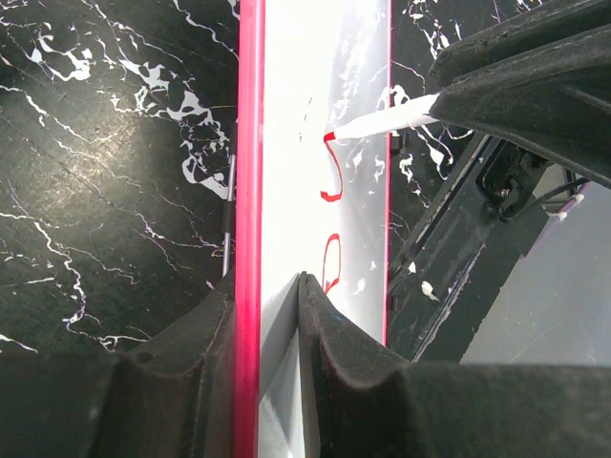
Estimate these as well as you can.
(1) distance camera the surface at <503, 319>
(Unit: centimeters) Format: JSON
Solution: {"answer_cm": 48.6}
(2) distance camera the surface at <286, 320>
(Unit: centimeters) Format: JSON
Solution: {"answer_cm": 13.1}
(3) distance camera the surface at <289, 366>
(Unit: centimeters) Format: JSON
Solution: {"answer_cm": 13.6}
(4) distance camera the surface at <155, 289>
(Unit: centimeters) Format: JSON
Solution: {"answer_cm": 31.3}
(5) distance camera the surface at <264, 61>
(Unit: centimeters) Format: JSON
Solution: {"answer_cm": 11.1}
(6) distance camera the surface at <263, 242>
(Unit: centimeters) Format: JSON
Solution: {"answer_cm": 11.1}
